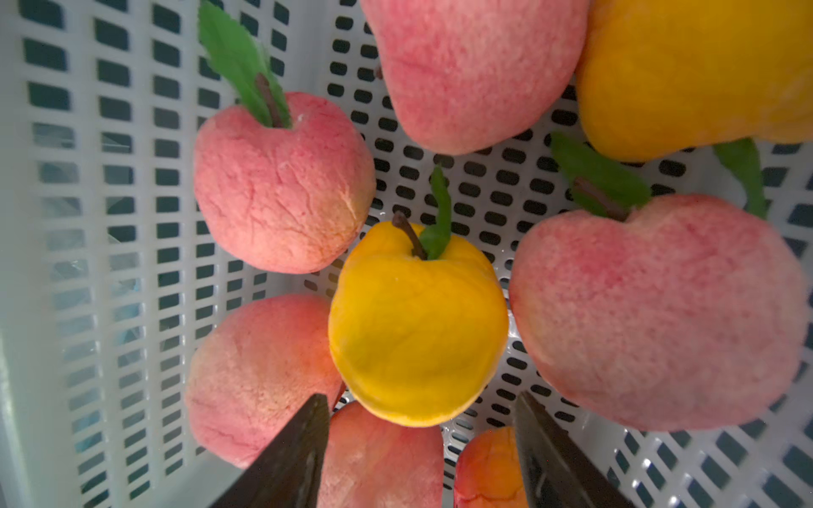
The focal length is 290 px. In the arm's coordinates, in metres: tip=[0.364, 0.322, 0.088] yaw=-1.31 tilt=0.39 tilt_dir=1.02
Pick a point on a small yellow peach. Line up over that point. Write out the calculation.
Small yellow peach: pixel (417, 325)
Going straight down, the gripper lands at: (417, 411)
Gap right in the picture: about 0.002 m
Gap up in the picture: about 0.031 m
Picture right, in the arm's axes = (cos(yaw), sin(yaw)) = (cos(-1.31), sin(-1.31)) = (0.258, -0.966)
Picture up, in the arm's axes = (-sin(yaw), cos(yaw)) = (0.966, 0.258)
Move = gap right * picture right + gap up * picture up = 0.002 * (0.258, -0.966) + 0.031 * (0.966, 0.258) = (0.030, 0.006) m
Target = tip + move = (0.364, 0.322) + (0.030, 0.006) = (0.394, 0.328) m
Distance to move = sqrt(0.030^2 + 0.006^2) = 0.031 m
Lined up before the move (within 0.02 m)? 0.031 >= 0.02, so no
